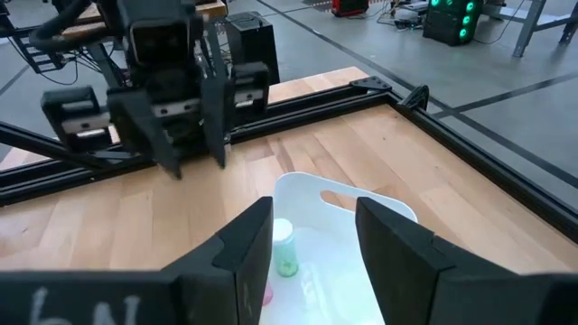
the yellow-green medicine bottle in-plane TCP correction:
1.4 centimeters left, 13.5 centimeters down
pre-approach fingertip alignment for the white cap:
1.7 centimeters left, 9.4 centimeters down
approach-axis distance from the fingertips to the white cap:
13.9 centimeters
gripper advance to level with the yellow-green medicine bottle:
13.9 centimeters
